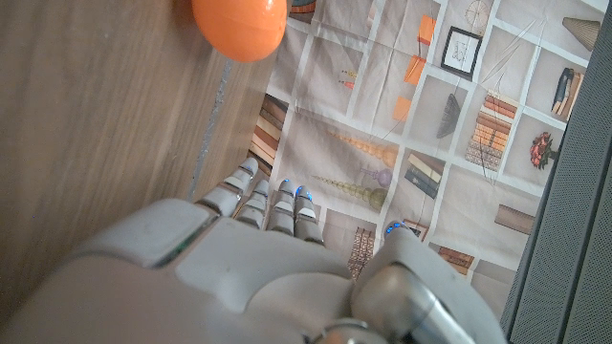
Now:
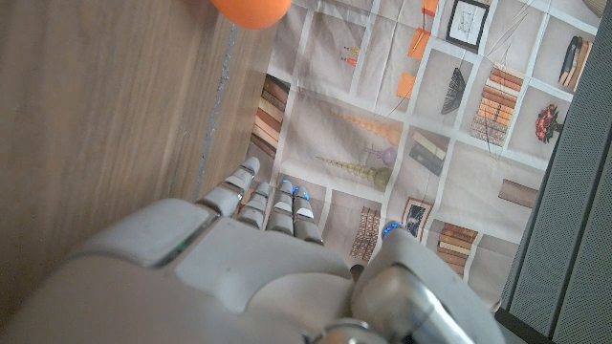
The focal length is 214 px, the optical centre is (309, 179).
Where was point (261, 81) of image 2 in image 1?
[260, 100]
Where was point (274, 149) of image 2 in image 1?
[270, 167]
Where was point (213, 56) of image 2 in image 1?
[208, 83]
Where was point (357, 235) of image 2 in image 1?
[350, 256]
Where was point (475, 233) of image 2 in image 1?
[471, 258]
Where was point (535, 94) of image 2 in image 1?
[529, 121]
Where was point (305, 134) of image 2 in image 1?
[301, 152]
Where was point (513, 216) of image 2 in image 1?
[509, 242]
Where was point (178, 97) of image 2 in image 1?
[168, 124]
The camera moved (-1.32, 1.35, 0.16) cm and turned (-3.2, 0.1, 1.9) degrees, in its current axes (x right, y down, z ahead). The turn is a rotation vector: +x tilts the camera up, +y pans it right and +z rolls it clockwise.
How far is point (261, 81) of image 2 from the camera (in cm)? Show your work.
Match in image 1: (260, 100)
Lens distortion: small, but non-square pixels can throw off triangulation
Depth ~ 47.9 cm
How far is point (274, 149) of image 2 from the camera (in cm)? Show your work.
Match in image 1: (270, 167)
Lens distortion: small
With the camera's turn undone = (270, 167) rotated by (3.2, -0.1, -1.9) degrees = (269, 156)
Shift in y = 156 - 149 = 7 px, too small to triangulate
Depth ~ 52.7 cm
